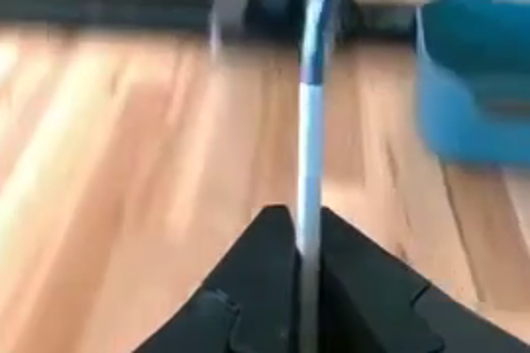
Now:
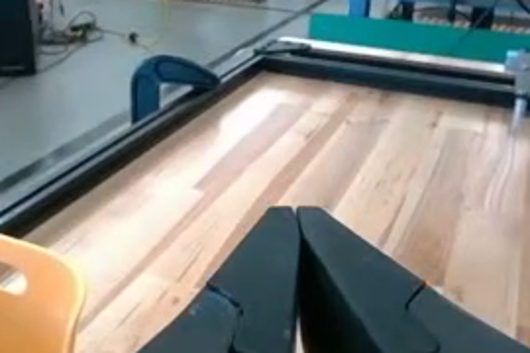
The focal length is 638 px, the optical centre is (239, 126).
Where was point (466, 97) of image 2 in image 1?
[160, 24]
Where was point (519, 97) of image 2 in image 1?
[214, 28]
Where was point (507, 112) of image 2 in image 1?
[202, 44]
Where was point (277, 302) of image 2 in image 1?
on the gripper
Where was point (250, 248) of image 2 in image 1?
on the gripper
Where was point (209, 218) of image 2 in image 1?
out of view
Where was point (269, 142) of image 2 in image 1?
out of view
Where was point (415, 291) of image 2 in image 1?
on the gripper
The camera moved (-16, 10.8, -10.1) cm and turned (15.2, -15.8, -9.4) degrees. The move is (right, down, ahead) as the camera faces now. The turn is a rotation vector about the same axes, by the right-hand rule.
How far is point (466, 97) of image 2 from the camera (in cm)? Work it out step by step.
Match in image 1: (160, 24)
Lens distortion: small
With the camera's turn undone = (160, 24) rotated by (-15.2, 15.8, 9.4) degrees = (341, 198)
Disparity in x = 341 - 466 = -125 px
Pixels from centre = 341 - 239 = 102 px
Depth = (focal length * move right - pixels from centre * move ahead) / disparity = (638 * (-16) - 102 * (-10.1)) / (-125) = (-10208 - (-1030.2)) / (-125) = -9177.8 / (-125) = 73.4 cm
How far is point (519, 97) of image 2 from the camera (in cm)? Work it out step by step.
Match in image 1: (214, 28)
Lens distortion: small
With the camera's turn undone = (214, 28) rotated by (-15.2, 15.8, 9.4) degrees = (395, 210)
Disparity in x = 395 - 519 = -124 px
Pixels from centre = 395 - 239 = 156 px
Depth = (focal length * move right - pixels from centre * move ahead) / disparity = (638 * (-16) - 156 * (-10.1)) / (-124) = (-10208 - (-1575.6)) / (-124) = -8632.4 / (-124) = 69.6 cm
